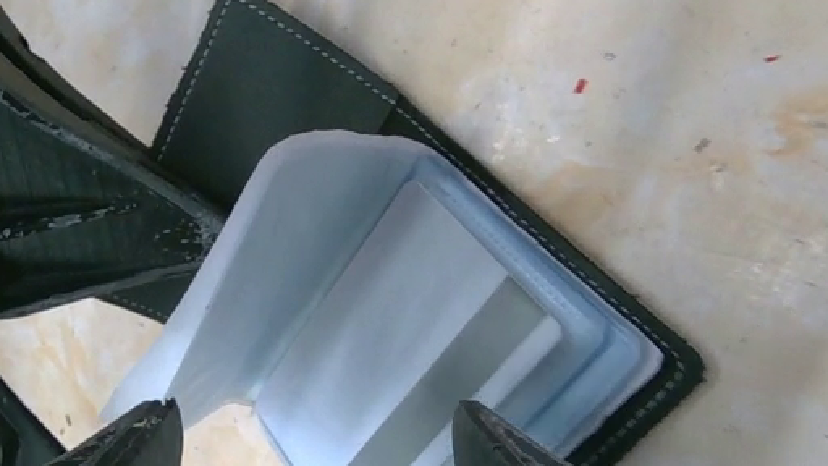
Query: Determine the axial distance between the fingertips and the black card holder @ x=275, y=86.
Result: Something like 94 mm.
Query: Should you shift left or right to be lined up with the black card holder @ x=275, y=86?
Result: Pretty sure it's left.
